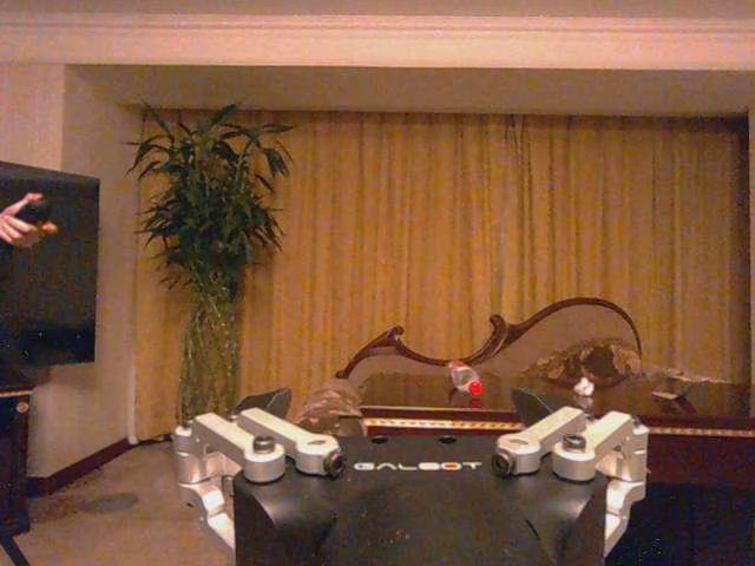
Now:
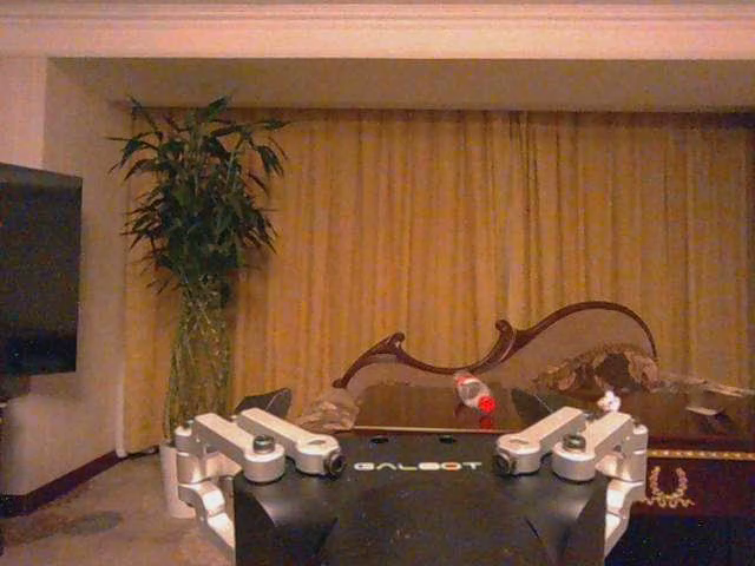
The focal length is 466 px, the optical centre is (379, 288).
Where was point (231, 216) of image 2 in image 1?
[240, 215]
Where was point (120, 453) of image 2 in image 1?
[133, 440]
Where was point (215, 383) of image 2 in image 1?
[224, 374]
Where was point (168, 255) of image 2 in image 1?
[180, 252]
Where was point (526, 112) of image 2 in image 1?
[521, 116]
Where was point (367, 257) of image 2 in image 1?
[368, 255]
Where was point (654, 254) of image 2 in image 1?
[642, 252]
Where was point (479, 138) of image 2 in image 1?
[475, 141]
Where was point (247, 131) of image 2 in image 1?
[254, 134]
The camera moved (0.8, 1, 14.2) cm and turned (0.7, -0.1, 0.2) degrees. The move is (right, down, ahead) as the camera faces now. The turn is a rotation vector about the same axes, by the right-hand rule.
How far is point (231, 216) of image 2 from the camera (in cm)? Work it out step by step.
Match in image 1: (240, 215)
Lens distortion: small
With the camera's turn undone = (240, 215) rotated by (-0.7, 0.1, -0.2) degrees = (241, 221)
Shift in x = 241 - 231 = 10 px
Pixels from centre = 241 - 379 = -138 px
Depth = (focal length * move right - pixels from centre * move ahead) / shift = (466 * 0.8 - (-138) * 14.2) / 10 = (372.8 - (-1959.6)) / 10 = 2332.4 / 10 = 233.2 cm
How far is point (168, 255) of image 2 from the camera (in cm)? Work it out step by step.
Match in image 1: (180, 252)
Lens distortion: small
With the camera's turn undone = (180, 252) rotated by (-0.7, 0.1, -0.2) degrees = (181, 258)
Shift in x = 181 - 168 = 13 px
Pixels from centre = 181 - 379 = -198 px
Depth = (focal length * move right - pixels from centre * move ahead) / shift = (466 * 0.8 - (-198) * 14.2) / 13 = (372.8 - (-2811.6)) / 13 = 3184.4 / 13 = 245.0 cm
